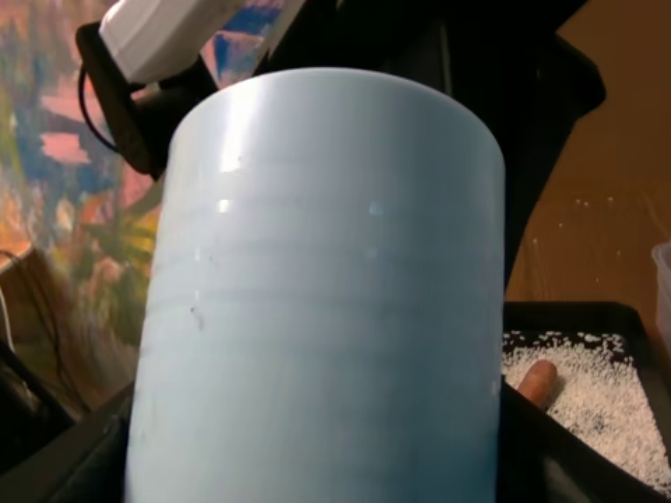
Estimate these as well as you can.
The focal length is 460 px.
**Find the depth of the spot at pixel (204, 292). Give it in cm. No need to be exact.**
About 7 cm.

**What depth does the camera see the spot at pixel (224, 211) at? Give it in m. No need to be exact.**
About 0.07 m.

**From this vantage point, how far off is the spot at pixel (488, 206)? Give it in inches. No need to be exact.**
About 3 in.

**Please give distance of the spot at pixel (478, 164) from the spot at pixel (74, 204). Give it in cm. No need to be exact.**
About 134 cm.

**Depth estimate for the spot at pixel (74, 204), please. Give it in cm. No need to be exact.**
About 119 cm.

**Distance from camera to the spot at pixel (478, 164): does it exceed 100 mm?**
No.

